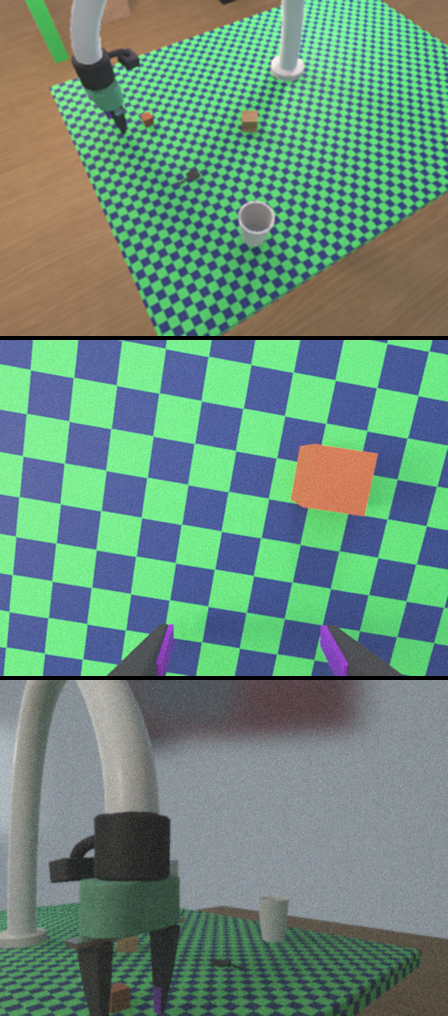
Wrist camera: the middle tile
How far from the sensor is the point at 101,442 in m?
0.14

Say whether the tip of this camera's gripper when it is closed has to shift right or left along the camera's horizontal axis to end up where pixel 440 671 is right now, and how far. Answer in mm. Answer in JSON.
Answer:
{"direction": "right", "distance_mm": 92}

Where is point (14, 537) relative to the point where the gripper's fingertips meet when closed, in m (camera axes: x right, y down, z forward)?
(-0.102, -0.042, 0.003)

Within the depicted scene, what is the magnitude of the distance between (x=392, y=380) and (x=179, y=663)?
0.512 ft

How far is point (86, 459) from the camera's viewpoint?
0.14 m

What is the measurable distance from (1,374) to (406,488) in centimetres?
17.7

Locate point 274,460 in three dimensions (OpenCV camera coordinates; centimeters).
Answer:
(2.1, -2.0, 14.5)

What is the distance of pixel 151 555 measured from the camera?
5.94 inches

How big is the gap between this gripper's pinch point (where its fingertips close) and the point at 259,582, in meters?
0.02

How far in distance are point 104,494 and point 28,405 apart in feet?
0.16

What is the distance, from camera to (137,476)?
146 millimetres

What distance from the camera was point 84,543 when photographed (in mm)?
150

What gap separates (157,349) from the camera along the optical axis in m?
0.14

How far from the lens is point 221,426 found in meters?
0.14

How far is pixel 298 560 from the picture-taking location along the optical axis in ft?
0.50

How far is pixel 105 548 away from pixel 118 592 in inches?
0.82

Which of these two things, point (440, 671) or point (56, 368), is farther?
point (440, 671)

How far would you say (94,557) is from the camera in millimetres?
151

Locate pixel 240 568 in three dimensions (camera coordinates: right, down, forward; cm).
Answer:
(0.7, 2.7, 15.2)

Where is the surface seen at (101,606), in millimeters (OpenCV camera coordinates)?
(-56, 45, 154)

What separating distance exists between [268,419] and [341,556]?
0.225 ft

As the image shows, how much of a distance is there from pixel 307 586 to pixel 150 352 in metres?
0.12
